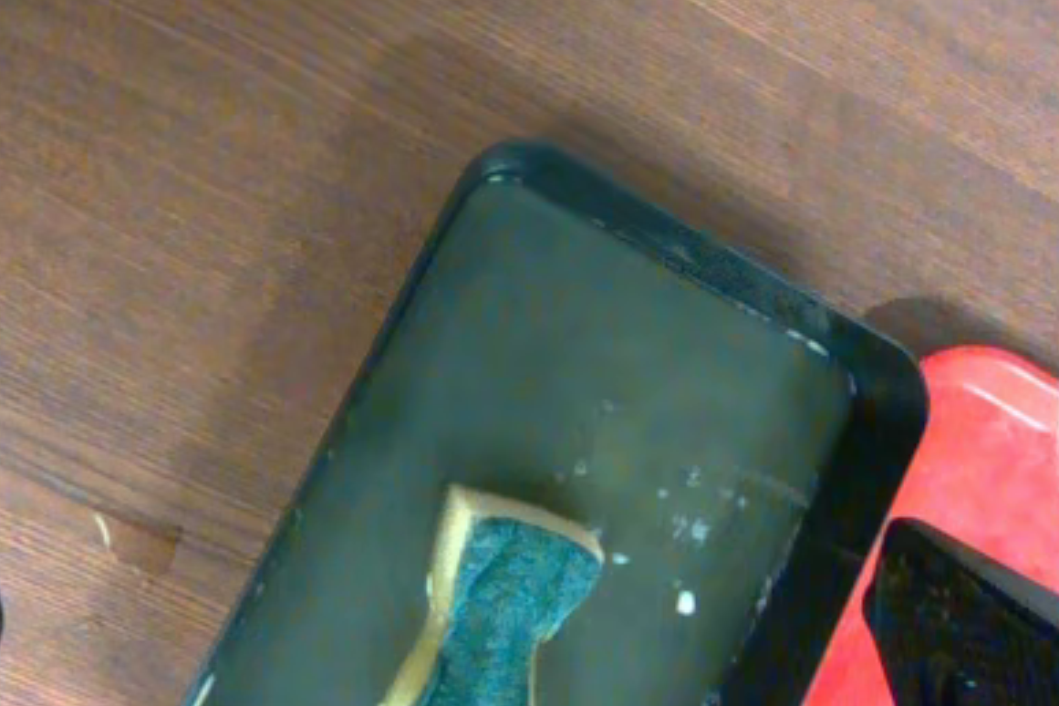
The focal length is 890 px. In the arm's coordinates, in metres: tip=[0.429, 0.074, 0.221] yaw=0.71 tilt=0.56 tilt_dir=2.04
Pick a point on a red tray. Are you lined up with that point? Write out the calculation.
Red tray: pixel (981, 488)
Where the gripper would land: (345, 409)
Error right in the picture ~ 0.256 m
Error up in the picture ~ -0.035 m
Picture right, in the arm's axes = (cos(yaw), sin(yaw)) = (cos(0.71), sin(0.71)) = (0.758, 0.652)
Picture up, in the arm's axes = (-sin(yaw), cos(yaw)) = (-0.652, 0.758)
Move = error right * picture right + error up * picture up = 0.256 * (0.758, 0.652) + (-0.035) * (-0.652, 0.758) = (0.217, 0.140) m
Goal = tip + move = (0.429, 0.074) + (0.217, 0.140) = (0.646, 0.214) m
Length of the move = sqrt(0.217**2 + 0.140**2) = 0.258 m
Lined up (within 0.02 m)? 0.258 >= 0.02, so no
